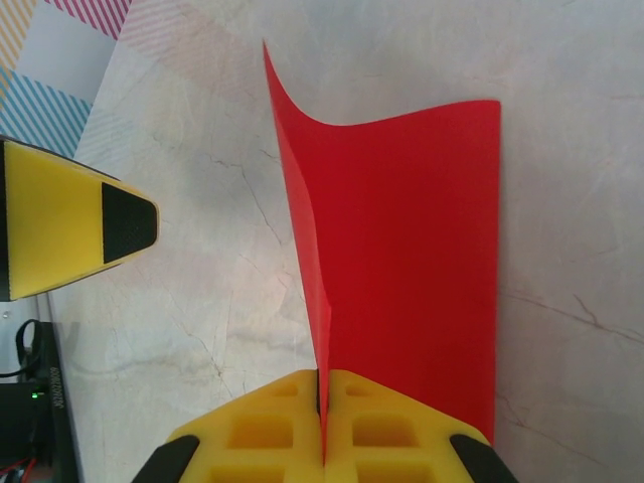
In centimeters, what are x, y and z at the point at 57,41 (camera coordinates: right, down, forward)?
(-30.4, -23.6, 45.8)

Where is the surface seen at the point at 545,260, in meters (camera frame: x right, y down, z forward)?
(0.057, 0.004, 0.097)

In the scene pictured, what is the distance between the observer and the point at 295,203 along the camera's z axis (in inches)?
6.49

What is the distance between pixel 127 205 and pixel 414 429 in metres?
0.12

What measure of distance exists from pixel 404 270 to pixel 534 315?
0.04 meters

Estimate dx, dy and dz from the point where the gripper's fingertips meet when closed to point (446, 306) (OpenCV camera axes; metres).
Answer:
(0.034, -0.017, 0.017)

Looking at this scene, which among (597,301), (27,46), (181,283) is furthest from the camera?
(27,46)

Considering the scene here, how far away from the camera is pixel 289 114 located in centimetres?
18.1

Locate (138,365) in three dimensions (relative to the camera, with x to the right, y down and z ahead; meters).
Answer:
(-0.109, 0.075, 0.240)

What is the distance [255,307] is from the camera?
0.17 m

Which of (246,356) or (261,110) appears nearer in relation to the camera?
(246,356)

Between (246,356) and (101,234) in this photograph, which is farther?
(246,356)

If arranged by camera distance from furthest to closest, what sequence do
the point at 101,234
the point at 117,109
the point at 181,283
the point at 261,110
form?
the point at 117,109
the point at 181,283
the point at 261,110
the point at 101,234

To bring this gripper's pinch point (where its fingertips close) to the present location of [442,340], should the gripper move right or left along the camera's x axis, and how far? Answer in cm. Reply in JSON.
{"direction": "right", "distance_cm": 3.3}

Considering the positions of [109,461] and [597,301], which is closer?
[597,301]

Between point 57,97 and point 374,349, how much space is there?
21.22 inches

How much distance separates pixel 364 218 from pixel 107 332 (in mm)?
241

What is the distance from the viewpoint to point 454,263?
11.1 cm

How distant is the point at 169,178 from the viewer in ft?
0.87

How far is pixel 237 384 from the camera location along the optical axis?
6.71 inches

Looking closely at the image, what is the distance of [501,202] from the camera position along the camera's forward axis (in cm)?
10.8

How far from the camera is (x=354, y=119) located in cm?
15.5

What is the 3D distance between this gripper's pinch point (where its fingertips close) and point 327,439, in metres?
0.03

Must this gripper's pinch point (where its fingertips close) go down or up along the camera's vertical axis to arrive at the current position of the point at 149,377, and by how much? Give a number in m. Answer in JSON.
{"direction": "down", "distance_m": 0.043}

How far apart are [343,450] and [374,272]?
0.07 meters

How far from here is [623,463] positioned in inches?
3.14

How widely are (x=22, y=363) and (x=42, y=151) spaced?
325mm
